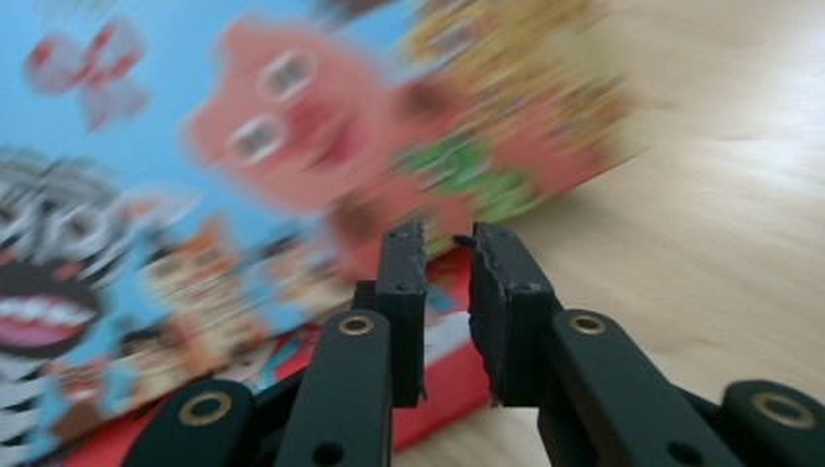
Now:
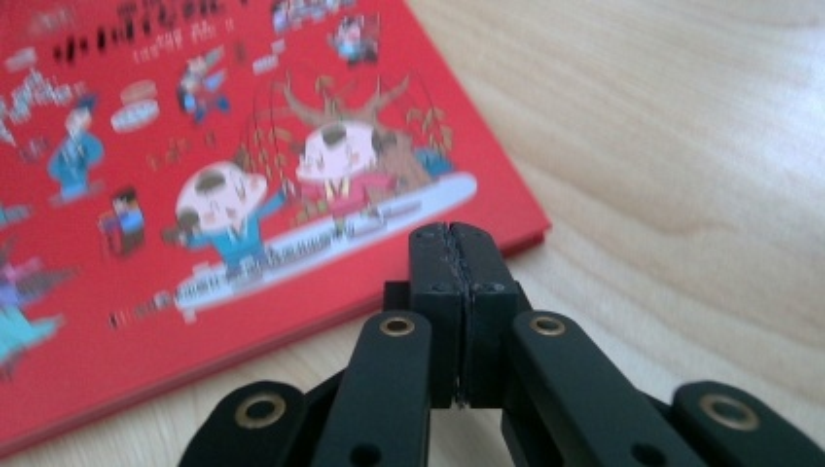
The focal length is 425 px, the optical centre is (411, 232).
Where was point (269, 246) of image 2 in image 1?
hidden
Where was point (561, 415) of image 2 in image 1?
on the gripper
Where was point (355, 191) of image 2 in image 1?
hidden
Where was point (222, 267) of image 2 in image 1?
hidden
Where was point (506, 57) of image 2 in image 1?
hidden
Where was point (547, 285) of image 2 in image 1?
hidden
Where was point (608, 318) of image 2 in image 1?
hidden
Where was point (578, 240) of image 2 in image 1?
hidden
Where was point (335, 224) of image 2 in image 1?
hidden
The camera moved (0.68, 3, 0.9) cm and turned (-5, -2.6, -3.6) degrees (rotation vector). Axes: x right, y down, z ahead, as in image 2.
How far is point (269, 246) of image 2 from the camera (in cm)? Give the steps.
In image 1: hidden, so can't triangulate
Estimated depth: about 11.9 cm
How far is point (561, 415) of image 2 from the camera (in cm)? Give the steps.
In image 1: it moves with the camera, so can't triangulate
Estimated depth: about 5.1 cm
